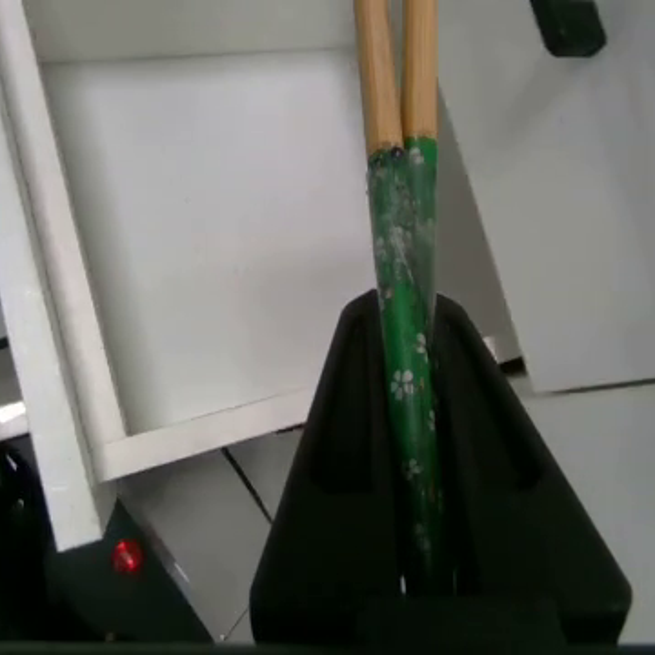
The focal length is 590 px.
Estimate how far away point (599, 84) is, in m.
0.247
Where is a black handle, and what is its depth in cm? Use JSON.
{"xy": [570, 28], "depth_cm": 24.1}
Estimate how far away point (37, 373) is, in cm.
26.1
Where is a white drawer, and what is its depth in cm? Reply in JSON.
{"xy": [170, 161], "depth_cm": 46.9}
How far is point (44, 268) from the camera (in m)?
0.291
